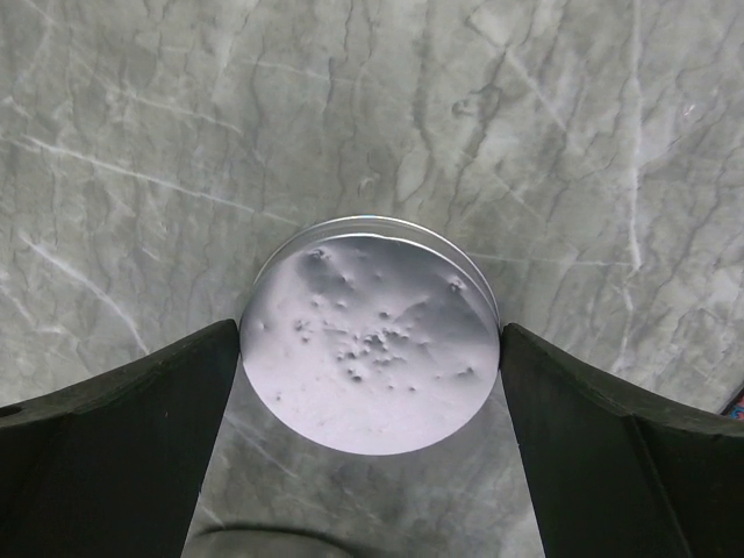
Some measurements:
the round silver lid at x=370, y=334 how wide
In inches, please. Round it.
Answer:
Roughly 3 inches
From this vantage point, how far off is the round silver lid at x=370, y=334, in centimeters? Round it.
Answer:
Roughly 14 centimeters
